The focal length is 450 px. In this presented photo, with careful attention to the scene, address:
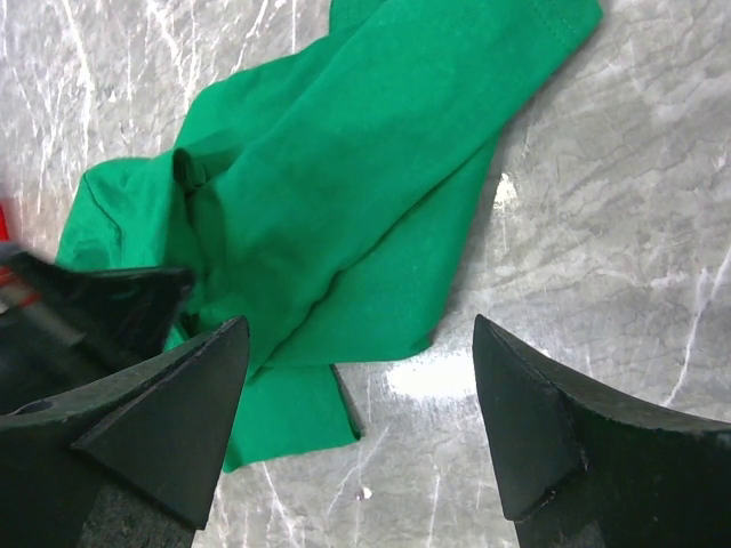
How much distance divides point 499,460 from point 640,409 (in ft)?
0.17

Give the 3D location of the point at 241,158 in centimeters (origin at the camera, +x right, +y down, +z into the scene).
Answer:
(-8.6, -7.3, 28.9)

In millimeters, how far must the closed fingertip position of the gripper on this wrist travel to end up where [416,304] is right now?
84

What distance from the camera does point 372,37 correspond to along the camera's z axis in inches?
8.63

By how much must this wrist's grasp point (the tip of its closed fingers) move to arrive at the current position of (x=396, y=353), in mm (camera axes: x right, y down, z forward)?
(17, 26, 97)

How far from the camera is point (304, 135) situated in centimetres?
25.4

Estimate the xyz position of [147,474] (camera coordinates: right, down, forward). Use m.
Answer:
(-0.043, 0.039, 0.085)

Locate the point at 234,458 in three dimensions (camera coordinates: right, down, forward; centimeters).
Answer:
(-10.9, 14.5, 34.7)

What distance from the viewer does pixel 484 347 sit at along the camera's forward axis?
5.16 inches

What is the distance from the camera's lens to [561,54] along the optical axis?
18.3 cm

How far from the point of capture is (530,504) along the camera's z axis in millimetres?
93

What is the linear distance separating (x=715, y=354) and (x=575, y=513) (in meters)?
0.15

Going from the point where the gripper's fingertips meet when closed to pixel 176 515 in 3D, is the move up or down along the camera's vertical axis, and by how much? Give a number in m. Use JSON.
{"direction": "down", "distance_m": 0.034}

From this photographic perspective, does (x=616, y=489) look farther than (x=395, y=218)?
No

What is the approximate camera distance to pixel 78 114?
16.61 inches

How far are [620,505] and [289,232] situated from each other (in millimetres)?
232

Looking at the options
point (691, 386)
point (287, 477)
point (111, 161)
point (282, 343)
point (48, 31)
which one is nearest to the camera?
point (691, 386)

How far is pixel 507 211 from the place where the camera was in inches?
8.57

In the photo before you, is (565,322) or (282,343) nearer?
(565,322)

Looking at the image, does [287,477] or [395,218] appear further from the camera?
[287,477]

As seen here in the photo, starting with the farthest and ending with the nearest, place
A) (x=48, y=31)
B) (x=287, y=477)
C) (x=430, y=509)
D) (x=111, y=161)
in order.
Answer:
(x=48, y=31)
(x=111, y=161)
(x=287, y=477)
(x=430, y=509)

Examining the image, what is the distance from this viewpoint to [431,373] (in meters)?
0.25

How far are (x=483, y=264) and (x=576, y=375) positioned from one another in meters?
0.13

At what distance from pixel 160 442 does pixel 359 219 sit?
164 mm

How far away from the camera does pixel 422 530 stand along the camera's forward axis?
0.27 metres

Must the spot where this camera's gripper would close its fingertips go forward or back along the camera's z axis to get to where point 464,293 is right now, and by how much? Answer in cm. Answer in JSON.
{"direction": "forward", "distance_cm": 8.5}
